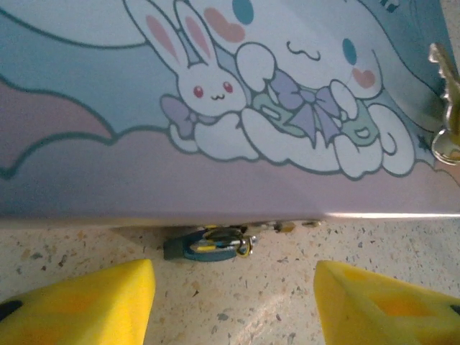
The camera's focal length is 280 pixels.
**Question:** Someone directly in front of the camera, looking back at it, wants to face the tin box located at [108, 173]. Should they turn right or left?
**Answer:** right

**Question:** Hit the tin box located at [108, 173] sideways toward the nearest side edge of the frame. Which way is that, right or left?
**Answer:** left

